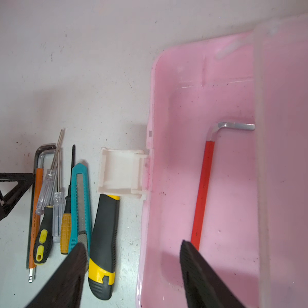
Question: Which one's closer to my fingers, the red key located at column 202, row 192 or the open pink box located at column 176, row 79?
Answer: The closer one is the red key.

